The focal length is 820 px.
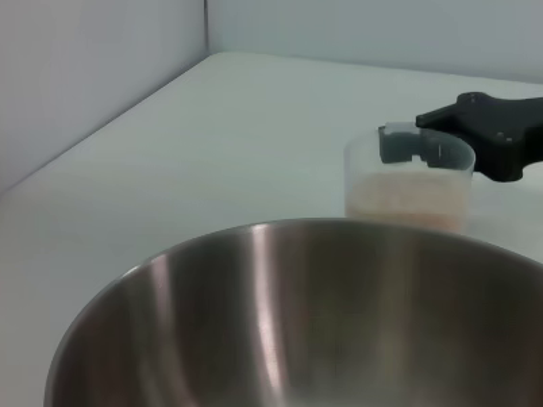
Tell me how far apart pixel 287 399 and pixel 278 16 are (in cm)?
54.8

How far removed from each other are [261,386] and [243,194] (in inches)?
9.02

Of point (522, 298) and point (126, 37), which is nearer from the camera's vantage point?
point (522, 298)

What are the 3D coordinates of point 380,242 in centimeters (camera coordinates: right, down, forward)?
(5.3, 1.9, 40.8)

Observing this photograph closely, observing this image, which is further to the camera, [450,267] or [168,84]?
[168,84]

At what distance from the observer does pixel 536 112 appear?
51.5 centimetres

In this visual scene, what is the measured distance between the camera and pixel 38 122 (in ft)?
2.065

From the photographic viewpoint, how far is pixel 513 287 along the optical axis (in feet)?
1.228

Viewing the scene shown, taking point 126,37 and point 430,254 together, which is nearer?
point 430,254

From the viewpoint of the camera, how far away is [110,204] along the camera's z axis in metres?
0.590

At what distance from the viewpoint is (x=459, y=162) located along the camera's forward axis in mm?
503

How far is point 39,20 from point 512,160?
13.82 inches

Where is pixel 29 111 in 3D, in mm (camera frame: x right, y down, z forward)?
(-184, -70, 616)

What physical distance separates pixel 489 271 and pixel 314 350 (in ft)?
0.299

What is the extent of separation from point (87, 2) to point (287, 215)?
25.0cm

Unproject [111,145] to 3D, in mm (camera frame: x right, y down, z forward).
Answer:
(-135, -49, 685)

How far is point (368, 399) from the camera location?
1.315 feet

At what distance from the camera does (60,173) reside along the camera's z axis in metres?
0.634

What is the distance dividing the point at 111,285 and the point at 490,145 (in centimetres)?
26.7

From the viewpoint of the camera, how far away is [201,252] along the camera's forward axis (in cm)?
38.2

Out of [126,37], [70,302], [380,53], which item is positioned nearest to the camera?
[70,302]

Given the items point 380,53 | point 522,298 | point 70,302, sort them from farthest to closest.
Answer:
point 380,53 → point 70,302 → point 522,298

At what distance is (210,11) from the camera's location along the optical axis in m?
0.883
